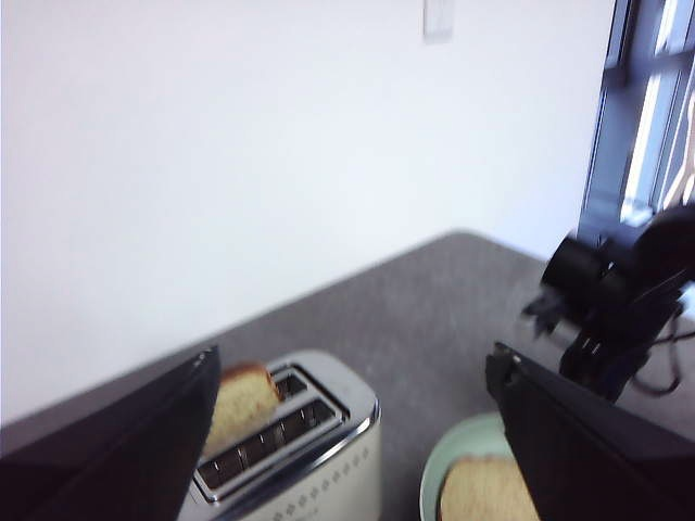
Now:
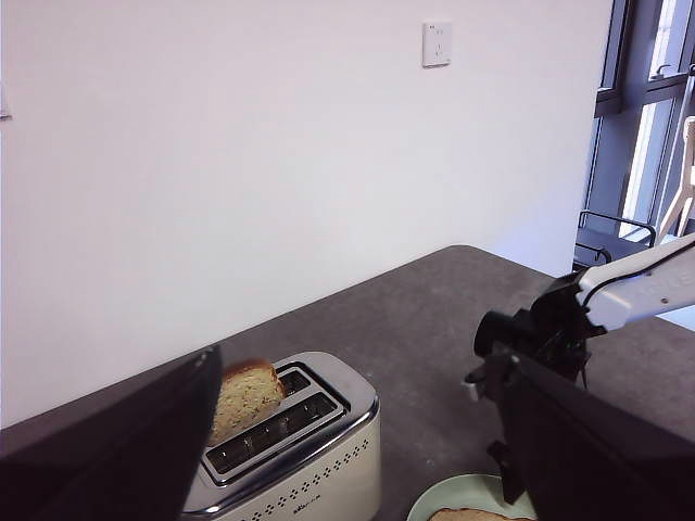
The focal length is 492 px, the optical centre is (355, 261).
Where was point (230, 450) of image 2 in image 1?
[223, 463]
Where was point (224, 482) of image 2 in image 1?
[216, 499]
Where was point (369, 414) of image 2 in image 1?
[370, 420]
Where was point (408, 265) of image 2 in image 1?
[409, 253]
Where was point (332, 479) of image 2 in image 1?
[332, 492]
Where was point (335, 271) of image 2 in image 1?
[333, 261]
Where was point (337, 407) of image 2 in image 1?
[335, 414]
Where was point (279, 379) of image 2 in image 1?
[275, 384]
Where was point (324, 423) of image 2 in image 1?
[322, 432]
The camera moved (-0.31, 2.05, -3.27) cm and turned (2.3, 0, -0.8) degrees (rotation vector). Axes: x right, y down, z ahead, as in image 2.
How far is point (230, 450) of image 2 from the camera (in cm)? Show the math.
Same point in image 1: (223, 463)
Lens distortion: small
With the camera's turn undone = (223, 463) rotated by (-2.3, 0, 0.8) degrees = (218, 485)
Disparity in y = 485 − 450 = 35 px
Pixels from centre = 485 − 261 = 224 px
Depth = (focal length × move down − pixels from centre × move ahead) ÷ disparity = (492 × 2.05 − 224 × (-3.27)) ÷ 35 = (1008.6 − (-732.48)) ÷ 35 = 1741.08 ÷ 35 = 49.7 cm
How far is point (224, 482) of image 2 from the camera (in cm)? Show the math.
Same point in image 1: (216, 499)
Lens distortion: small
With the camera's turn undone = (216, 499) rotated by (-2.3, 0, 0.8) degrees = (210, 522)
Disparity in y = 522 − 482 = 40 px
Pixels from centre = 522 − 261 = 261 px
Depth = (focal length × move down − pixels from centre × move ahead) ÷ disparity = (492 × 2.05 − 261 × (-3.27)) ÷ 40 = (1008.6 − (-853.47)) ÷ 40 = 1862.07 ÷ 40 = 46.6 cm
